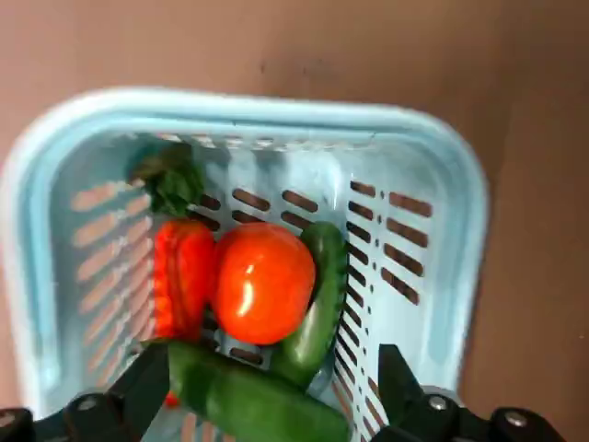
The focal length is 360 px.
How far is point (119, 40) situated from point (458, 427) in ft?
0.985

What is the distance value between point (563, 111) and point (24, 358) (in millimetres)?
439

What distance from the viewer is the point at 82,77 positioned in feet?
0.842

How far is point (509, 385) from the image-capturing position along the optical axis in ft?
1.303

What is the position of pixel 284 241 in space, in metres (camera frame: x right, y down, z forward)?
(-0.008, 0.014, 0.256)

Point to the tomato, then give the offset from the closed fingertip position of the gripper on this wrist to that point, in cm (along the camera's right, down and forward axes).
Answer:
(264, 283), offset (-1.2, -1.4, 8.5)

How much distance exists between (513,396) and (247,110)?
448 mm

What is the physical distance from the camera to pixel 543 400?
1.350 ft

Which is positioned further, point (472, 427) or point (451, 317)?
point (451, 317)

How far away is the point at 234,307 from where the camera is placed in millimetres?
243

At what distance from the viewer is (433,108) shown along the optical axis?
0.310m

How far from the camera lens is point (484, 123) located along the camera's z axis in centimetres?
32.2

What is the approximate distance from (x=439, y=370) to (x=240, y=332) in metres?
0.129

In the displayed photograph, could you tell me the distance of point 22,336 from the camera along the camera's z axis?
138mm

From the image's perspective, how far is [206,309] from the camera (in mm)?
304

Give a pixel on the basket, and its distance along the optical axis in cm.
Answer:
[442, 277], 18.1 cm

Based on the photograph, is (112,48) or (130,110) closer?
(130,110)

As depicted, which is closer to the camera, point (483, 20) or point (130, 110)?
point (130, 110)

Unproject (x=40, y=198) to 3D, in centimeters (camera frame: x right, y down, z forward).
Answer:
(-9.4, -0.9, 13.1)
